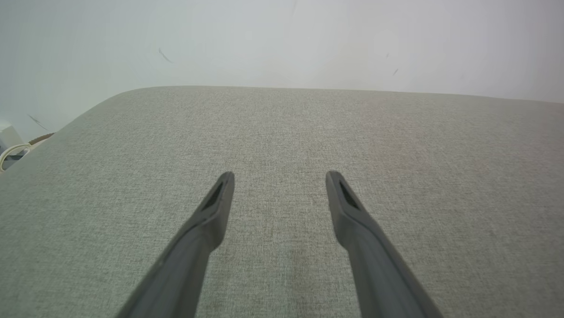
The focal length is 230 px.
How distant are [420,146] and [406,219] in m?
0.107

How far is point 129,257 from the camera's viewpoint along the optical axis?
0.481 feet

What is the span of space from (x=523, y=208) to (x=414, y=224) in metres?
0.106

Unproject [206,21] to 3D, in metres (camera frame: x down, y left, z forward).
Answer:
(-0.304, 0.168, 0.506)

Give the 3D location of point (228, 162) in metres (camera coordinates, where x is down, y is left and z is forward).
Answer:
(0.004, 0.052, 0.220)

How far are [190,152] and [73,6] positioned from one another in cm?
53.9

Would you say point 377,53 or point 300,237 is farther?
point 377,53

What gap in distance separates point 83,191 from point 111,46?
1.606 ft

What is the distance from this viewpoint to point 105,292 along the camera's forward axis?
130mm

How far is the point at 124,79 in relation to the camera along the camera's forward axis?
55.4 centimetres

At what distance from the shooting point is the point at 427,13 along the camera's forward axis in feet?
1.655

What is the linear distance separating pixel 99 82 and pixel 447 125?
735 millimetres

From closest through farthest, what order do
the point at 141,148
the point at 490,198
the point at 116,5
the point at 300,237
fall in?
the point at 300,237, the point at 490,198, the point at 141,148, the point at 116,5

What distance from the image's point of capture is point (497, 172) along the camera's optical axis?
0.219m

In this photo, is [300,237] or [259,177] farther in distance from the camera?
[259,177]

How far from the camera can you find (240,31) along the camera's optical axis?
1.705ft

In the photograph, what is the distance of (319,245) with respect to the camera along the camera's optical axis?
0.520 feet

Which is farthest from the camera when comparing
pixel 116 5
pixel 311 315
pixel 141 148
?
pixel 116 5

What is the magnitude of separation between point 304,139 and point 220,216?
181 millimetres

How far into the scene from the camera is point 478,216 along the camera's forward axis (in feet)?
0.588

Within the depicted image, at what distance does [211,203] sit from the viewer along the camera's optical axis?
0.087 metres

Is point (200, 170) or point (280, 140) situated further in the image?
point (280, 140)

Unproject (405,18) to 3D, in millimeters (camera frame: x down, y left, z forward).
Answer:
(-311, -272, 511)
